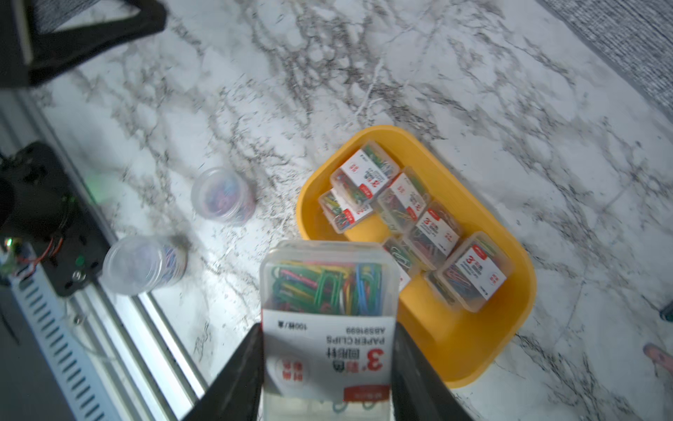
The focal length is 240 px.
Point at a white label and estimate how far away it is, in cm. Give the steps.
Pixel: (328, 355)
Opposite edges: (264, 353), (391, 360)
Size in the image = √((391 - 264)² + (360 - 353)²) = 127 px
Real size ≈ 4.5 cm
Depth = focal length × real size / size in the image = 240 × 4.5 / 127 = 8.5 cm
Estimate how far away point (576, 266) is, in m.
0.311
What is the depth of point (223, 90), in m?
0.356
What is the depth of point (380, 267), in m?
0.081
